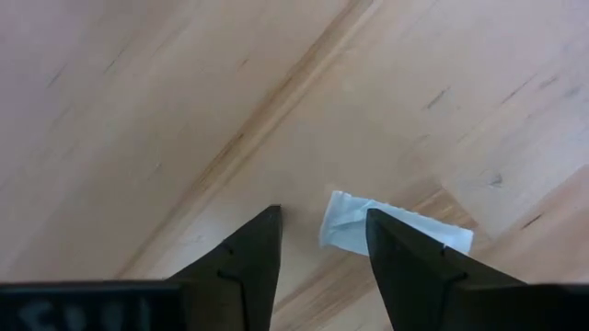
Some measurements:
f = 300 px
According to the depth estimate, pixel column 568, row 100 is 3.9in from the camera.
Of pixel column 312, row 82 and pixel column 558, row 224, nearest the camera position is pixel column 312, row 82.
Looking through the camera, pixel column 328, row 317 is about 4.8in away.
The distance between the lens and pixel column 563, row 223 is 4.5in.
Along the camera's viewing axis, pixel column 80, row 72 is 3.5in out.
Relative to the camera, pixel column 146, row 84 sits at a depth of 3.6in.
